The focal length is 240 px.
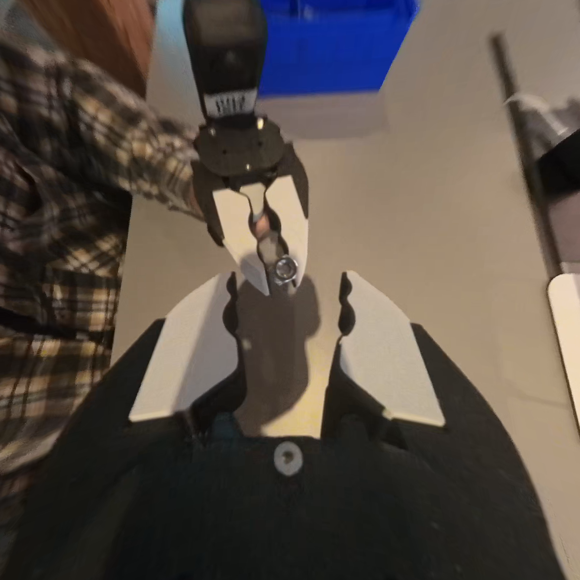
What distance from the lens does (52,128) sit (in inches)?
11.57

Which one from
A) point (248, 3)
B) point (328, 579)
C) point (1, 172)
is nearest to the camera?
point (328, 579)

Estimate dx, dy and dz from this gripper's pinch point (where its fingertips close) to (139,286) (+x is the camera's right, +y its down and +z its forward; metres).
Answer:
(-0.205, 0.005, 0.187)

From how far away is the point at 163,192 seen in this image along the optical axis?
0.309 metres

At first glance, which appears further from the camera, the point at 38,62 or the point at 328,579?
the point at 38,62

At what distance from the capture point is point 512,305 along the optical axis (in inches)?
12.65

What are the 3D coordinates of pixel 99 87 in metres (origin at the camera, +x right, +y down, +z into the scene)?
(-0.234, -0.248, 0.299)

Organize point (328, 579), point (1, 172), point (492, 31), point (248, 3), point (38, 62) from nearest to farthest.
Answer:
1. point (328, 579)
2. point (248, 3)
3. point (1, 172)
4. point (38, 62)
5. point (492, 31)

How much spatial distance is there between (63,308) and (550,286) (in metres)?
0.615

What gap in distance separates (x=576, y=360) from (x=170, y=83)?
2.315 ft

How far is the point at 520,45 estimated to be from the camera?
416mm

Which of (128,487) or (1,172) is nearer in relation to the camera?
(128,487)

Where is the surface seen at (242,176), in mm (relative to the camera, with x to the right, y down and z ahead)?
(-39, -95, 203)

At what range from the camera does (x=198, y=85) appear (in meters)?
0.162

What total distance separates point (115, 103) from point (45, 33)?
466 millimetres

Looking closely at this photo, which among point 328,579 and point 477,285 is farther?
point 477,285

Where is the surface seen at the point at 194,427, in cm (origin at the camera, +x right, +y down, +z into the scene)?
(-2.5, 3.5, 6.3)

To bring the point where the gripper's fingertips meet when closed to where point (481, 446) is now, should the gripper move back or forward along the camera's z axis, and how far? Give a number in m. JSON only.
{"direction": "back", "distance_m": 0.088}

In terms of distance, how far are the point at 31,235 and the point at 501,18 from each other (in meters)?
0.794

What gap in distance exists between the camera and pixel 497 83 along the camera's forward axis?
40.0cm

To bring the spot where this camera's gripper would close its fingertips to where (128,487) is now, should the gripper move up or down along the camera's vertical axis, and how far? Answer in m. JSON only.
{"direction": "down", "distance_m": 0.046}

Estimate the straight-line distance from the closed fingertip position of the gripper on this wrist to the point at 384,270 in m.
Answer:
0.230

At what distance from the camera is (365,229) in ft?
1.138

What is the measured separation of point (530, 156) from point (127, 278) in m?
0.618

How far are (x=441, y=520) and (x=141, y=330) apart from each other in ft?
1.165

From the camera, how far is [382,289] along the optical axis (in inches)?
12.89

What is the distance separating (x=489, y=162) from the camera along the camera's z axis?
0.369m
